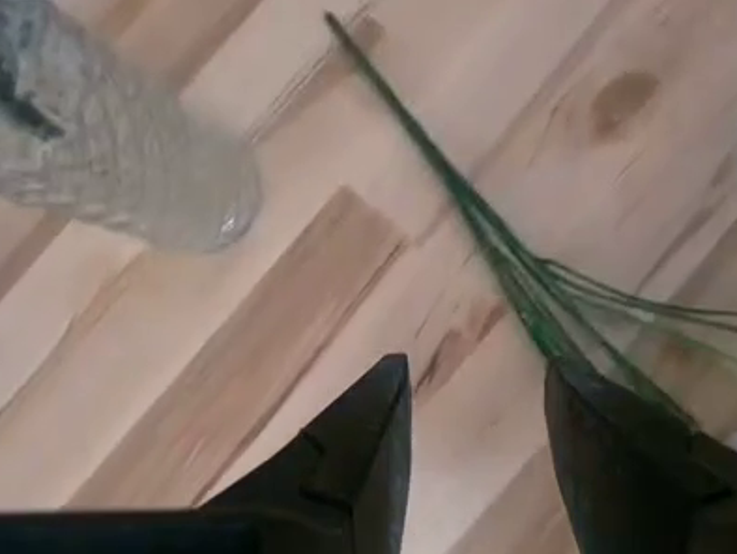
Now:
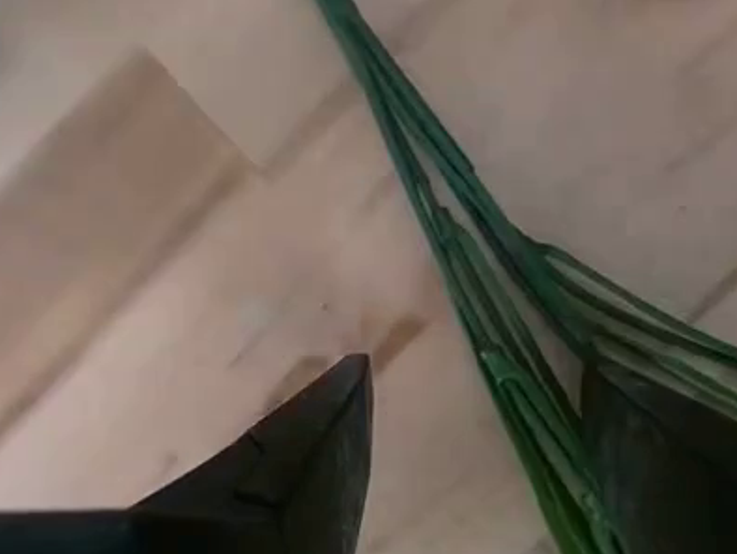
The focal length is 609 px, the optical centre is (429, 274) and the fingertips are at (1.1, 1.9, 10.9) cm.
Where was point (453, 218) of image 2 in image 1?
[502, 253]
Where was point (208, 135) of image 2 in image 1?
[385, 227]
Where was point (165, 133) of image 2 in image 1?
[362, 228]
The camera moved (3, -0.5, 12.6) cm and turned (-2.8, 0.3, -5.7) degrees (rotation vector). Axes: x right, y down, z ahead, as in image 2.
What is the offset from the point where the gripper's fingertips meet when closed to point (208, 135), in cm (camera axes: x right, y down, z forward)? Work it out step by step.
Match in image 1: (385, 227)
Lens distortion: small
With the camera's turn undone = (385, 227) rotated by (2.8, -0.3, 5.7) degrees = (388, 193)
Shift in x = 388 - 208 = 180 px
Pixels from centre = 388 - 429 = -41 px
Depth = (focal length · move right - pixels from centre · move ahead) / shift = (609 · 3 - (-41) · 12.6) / 180 = (1827 - (-516.6)) / 180 = 2343.6 / 180 = 13.0 cm
Right of the camera = (x - centre x) · depth / focal length = (208 - 429) · 13.0 / 609 = -4.7 cm
Down from the camera = (y - centre y) · depth / focal length = (135 - 274) · 13.0 / 609 = -3.0 cm
From the fingertips = (right, down, depth) - fingertips = (-4.7, -3.0, 13.0) - (1.1, 1.9, 10.9) = (-5.8, -4.9, 2.1) cm
Would closing now pinch that exact spot? no
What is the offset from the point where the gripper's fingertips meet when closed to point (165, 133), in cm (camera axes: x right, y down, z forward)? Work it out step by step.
Match in image 1: (362, 228)
Lens distortion: small
With the camera's turn undone = (362, 228) rotated by (2.8, -0.3, 5.7) degrees = (365, 191)
Shift in x = 365 - 165 = 200 px
Pixels from centre = 365 - 429 = -64 px
Depth = (focal length · move right - pixels from centre · move ahead) / shift = (609 · 3 - (-64) · 12.6) / 200 = (1827 - (-806.4)) / 200 = 2633.4 / 200 = 13.2 cm
Right of the camera = (x - centre x) · depth / focal length = (165 - 429) · 13.2 / 609 = -5.7 cm
Down from the camera = (y - centre y) · depth / focal length = (133 - 274) · 13.2 / 609 = -3.1 cm
From the fingertips = (right, down, depth) - fingertips = (-5.7, -3.1, 13.2) - (1.1, 1.9, 10.9) = (-6.8, -5.0, 2.3) cm
Would closing now pinch that exact spot? no
